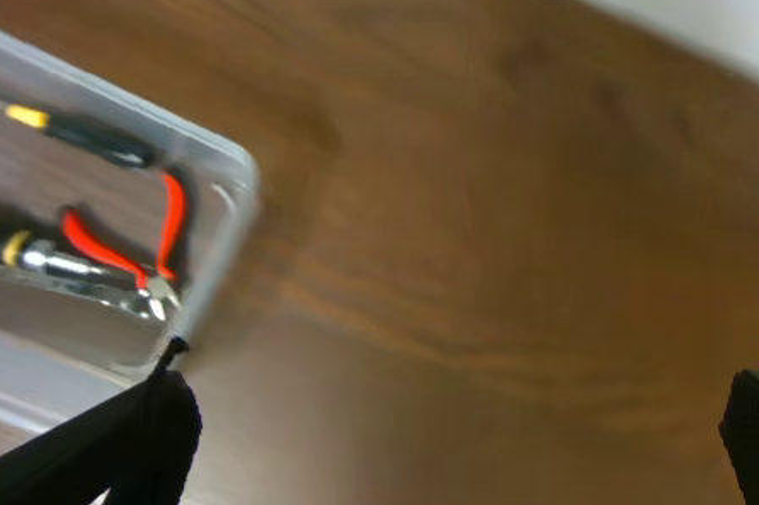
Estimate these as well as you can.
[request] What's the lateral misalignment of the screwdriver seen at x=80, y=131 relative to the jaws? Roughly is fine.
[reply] 0.27 metres to the left
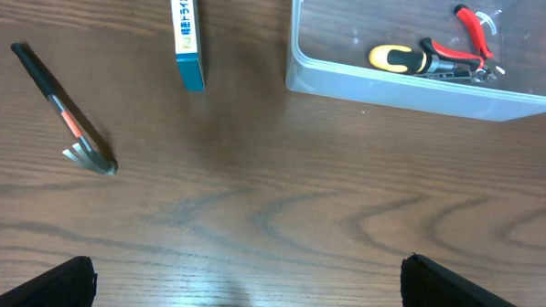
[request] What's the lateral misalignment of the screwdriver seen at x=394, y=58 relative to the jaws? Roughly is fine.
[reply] 0.16 metres to the right
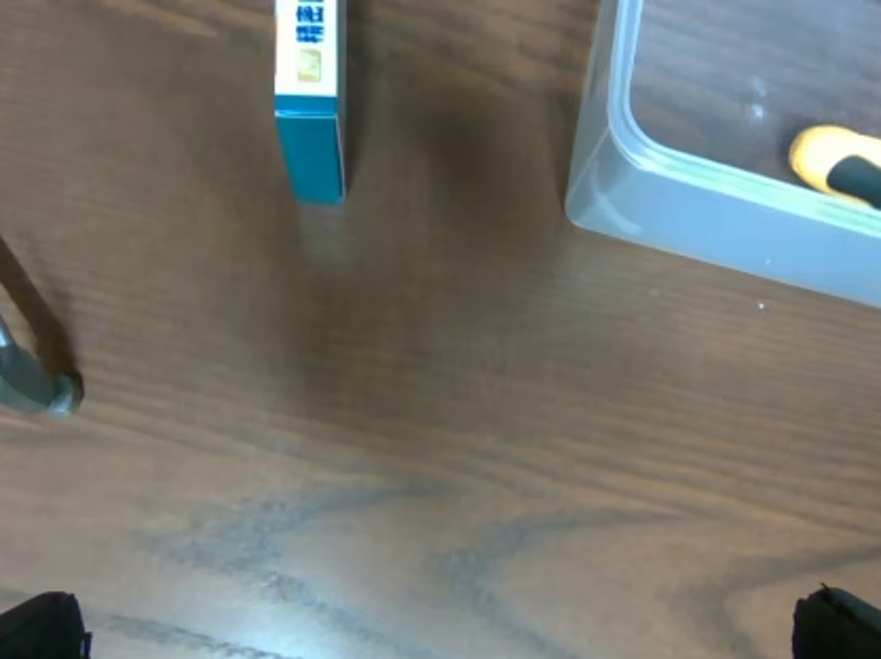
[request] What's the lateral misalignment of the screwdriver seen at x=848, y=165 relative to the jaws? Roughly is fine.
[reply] 0.17 metres to the right
